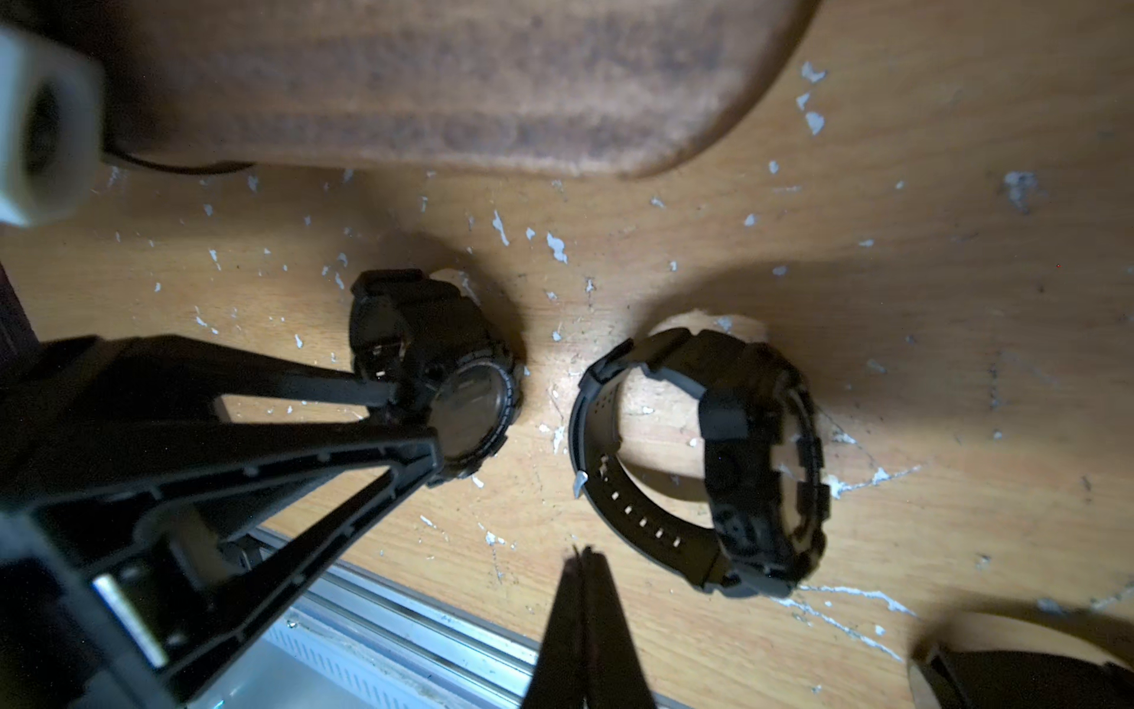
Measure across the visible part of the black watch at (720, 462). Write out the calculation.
Physical span ≈ 7.6 cm
Endpoints: (572, 462), (823, 462)
Apparent span = 823 − 572 = 251 px
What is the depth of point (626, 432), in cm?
15.2
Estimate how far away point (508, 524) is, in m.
0.196
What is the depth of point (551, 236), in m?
0.142
